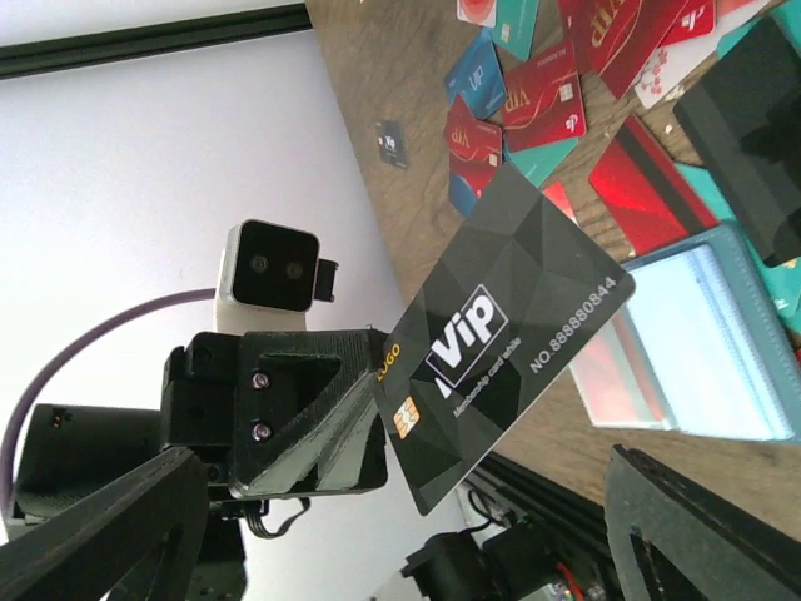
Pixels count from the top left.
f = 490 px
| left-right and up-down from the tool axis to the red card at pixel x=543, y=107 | Right: 8.9 centimeters, then up: 5.2 centimeters |
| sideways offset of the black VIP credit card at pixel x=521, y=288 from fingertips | Right: 2.8 centimeters |
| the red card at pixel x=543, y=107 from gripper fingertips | 28.4 centimeters |
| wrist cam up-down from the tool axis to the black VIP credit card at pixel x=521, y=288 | Up: 2.3 centimeters |
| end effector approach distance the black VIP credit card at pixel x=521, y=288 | 3.9 centimeters |
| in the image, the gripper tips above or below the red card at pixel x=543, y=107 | Below |
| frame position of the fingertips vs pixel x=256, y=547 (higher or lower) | Higher |
